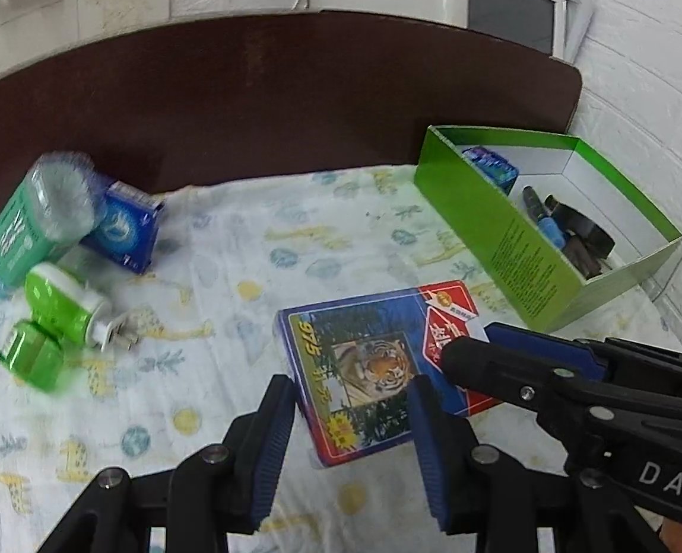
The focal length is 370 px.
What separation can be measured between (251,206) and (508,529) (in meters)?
0.289

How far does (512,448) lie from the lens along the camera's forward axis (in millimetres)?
180

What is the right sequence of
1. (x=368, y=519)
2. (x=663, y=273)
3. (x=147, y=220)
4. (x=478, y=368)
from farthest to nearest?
1. (x=663, y=273)
2. (x=147, y=220)
3. (x=368, y=519)
4. (x=478, y=368)

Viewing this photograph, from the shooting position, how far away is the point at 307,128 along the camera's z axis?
28.4 cm

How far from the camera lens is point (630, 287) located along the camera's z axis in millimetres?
293

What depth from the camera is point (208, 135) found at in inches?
10.08

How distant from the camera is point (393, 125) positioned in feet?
1.016

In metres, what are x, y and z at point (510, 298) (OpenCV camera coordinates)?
(0.130, 0.016, 0.260)

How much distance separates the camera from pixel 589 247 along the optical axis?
0.882ft

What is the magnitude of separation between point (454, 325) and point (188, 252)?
0.653 ft

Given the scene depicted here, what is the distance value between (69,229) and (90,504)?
0.610ft

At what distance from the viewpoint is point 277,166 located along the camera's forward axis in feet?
0.980

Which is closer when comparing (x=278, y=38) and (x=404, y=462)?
(x=404, y=462)

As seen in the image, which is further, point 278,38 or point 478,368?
point 278,38

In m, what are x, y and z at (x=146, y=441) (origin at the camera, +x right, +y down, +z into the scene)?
(-0.108, 0.088, 0.165)

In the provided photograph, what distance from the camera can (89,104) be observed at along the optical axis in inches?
7.72

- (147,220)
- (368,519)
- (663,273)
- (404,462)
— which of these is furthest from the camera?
(663,273)

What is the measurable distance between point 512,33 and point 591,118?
160 mm

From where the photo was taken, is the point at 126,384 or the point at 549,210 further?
the point at 549,210

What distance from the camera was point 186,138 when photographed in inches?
9.86

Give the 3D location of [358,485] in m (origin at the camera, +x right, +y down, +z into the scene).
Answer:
(0.008, 0.105, 0.163)

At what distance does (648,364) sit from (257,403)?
194mm

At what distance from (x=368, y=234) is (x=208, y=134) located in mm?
152
